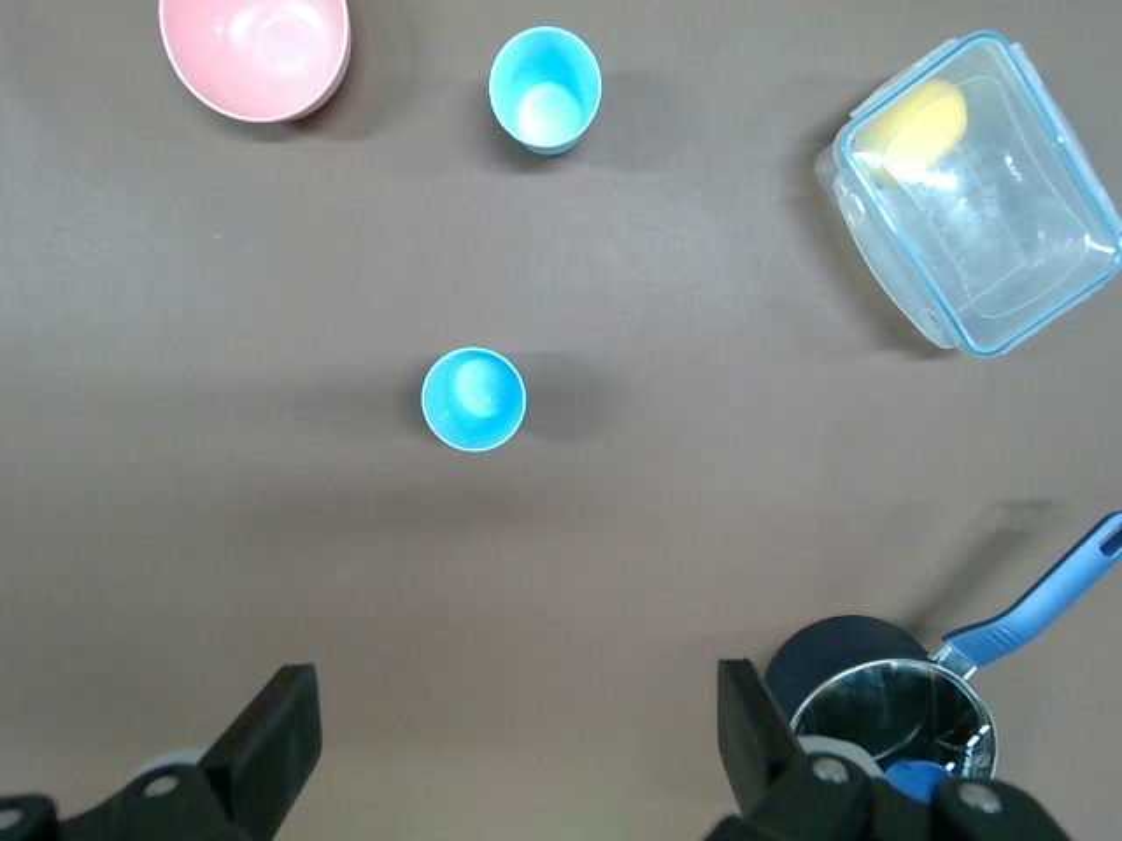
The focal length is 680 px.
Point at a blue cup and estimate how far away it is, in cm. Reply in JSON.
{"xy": [547, 70], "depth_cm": 51.8}
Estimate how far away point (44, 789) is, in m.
0.66
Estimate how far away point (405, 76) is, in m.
0.54
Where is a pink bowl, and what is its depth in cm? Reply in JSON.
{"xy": [258, 60], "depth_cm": 53.1}
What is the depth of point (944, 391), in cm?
57.7
